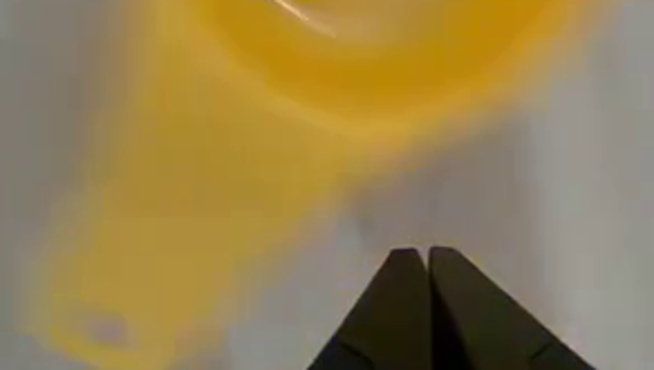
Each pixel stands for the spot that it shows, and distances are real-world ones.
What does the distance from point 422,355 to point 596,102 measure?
11.7 cm

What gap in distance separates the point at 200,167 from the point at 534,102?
0.08 m

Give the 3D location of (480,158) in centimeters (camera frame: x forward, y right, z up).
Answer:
(17.2, 3.6, 0.6)

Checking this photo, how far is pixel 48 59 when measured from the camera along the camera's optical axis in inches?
5.99

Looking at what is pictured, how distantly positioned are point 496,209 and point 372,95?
42 mm

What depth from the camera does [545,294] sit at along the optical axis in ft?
0.61

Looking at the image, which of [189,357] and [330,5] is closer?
[330,5]

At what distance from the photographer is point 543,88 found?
0.17m

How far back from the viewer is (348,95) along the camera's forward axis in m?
0.16

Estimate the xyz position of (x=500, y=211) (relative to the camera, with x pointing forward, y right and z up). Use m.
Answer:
(0.177, 0.042, -0.006)

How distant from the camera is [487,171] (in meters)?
0.17

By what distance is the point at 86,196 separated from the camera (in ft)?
0.53

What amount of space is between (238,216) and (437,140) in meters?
0.05

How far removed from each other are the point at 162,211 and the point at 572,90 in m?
0.10

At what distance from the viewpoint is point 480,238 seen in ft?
0.58

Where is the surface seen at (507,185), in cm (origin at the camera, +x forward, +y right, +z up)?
(17.5, 4.4, 0.0)

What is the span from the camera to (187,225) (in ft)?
0.55

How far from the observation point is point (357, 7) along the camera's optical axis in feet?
0.52

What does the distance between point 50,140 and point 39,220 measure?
1.9 centimetres
